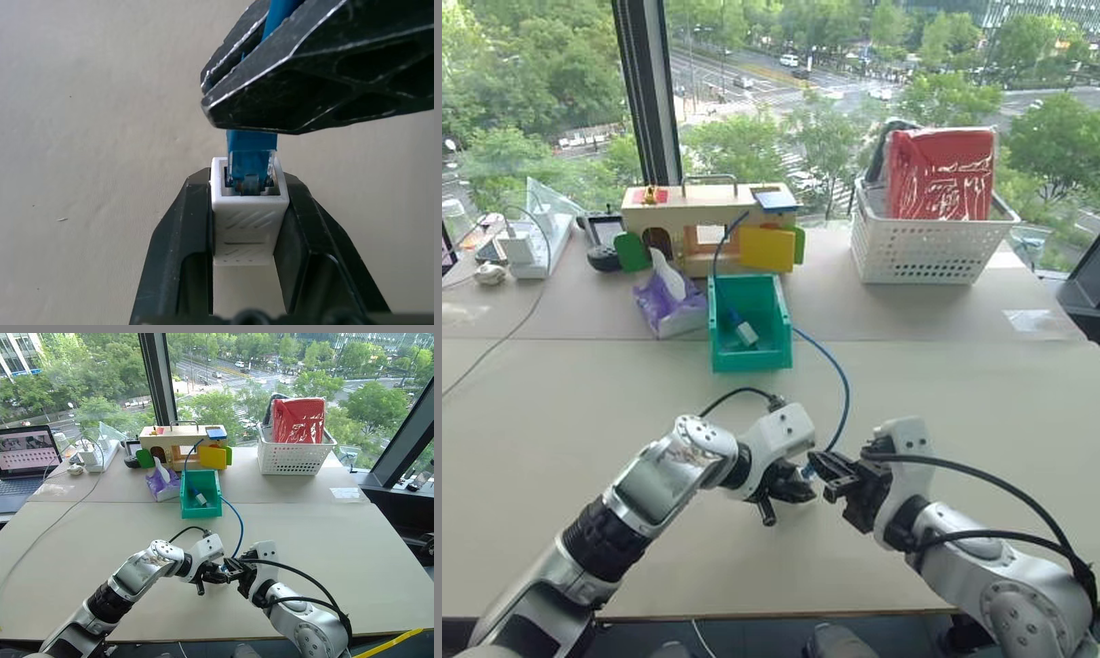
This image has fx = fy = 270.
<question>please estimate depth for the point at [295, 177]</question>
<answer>I'd say 84mm.</answer>
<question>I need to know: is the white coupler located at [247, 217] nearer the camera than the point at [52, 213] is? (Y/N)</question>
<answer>Y</answer>
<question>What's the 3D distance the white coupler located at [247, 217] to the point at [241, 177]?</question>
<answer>I get 11mm.</answer>
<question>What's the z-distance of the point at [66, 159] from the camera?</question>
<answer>Depth: 104mm.</answer>
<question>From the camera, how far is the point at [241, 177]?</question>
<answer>It's 72mm away.</answer>
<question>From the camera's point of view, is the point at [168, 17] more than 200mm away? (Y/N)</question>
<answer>N</answer>
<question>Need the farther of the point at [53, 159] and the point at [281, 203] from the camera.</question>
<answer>It's the point at [53, 159].</answer>
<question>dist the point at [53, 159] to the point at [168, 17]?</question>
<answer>Roughly 88mm.</answer>
